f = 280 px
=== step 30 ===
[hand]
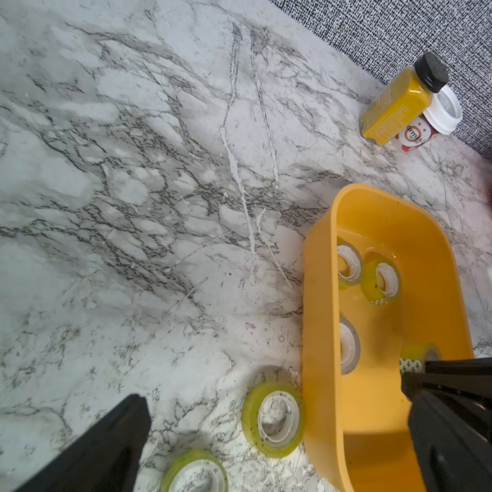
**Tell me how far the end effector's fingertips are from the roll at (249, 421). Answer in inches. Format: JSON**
{"result_in": 4.6}

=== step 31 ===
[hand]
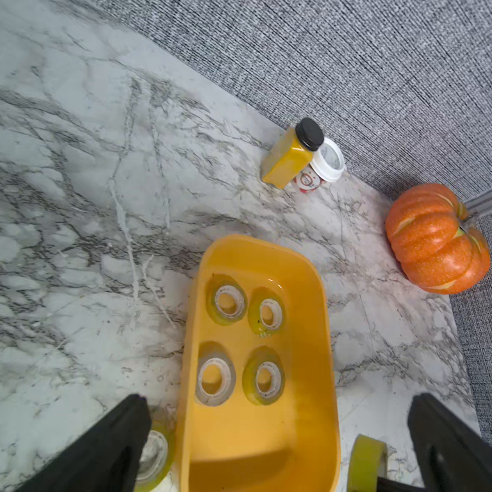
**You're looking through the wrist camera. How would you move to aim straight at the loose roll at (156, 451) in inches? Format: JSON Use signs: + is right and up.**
{"right_in": -4.0, "up_in": -6.5}

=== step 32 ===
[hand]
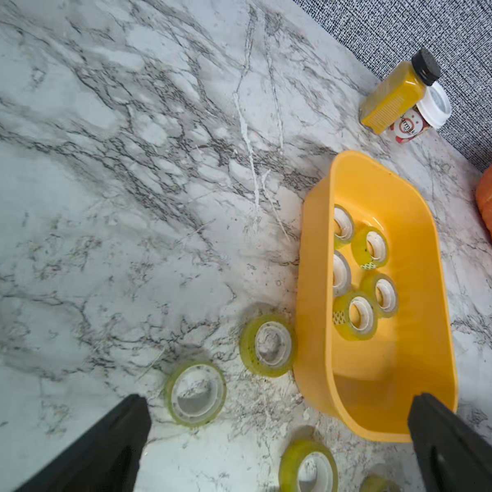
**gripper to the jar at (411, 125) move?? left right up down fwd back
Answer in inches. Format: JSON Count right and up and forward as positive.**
{"right_in": 8.1, "up_in": 2.3, "forward_in": 15.2}

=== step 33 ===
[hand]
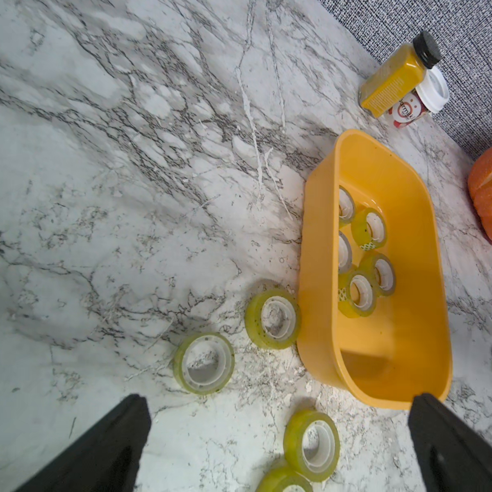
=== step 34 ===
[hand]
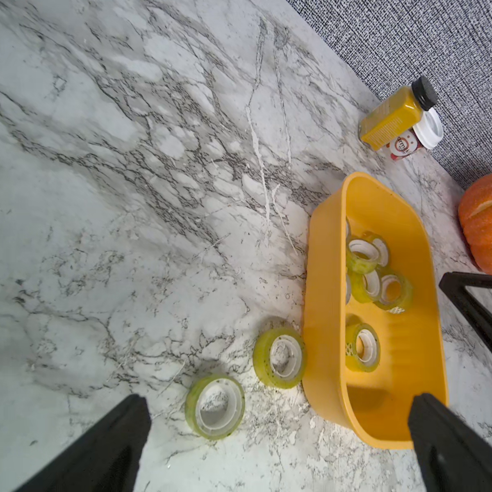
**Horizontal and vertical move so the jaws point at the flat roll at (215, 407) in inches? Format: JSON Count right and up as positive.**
{"right_in": -1.8, "up_in": -4.1}

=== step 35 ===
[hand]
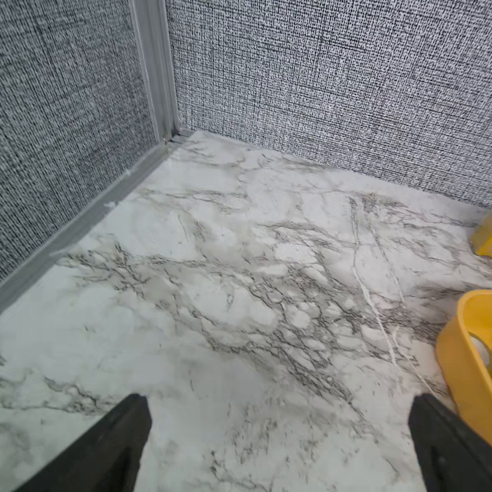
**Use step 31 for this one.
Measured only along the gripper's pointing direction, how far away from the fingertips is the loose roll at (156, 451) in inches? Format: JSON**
{"result_in": 3.0}

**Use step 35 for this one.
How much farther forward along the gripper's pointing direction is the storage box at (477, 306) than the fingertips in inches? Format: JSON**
{"result_in": 6.4}

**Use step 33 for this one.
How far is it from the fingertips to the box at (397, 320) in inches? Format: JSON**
{"result_in": 10.4}

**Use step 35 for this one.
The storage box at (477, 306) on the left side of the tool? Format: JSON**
{"result": false}

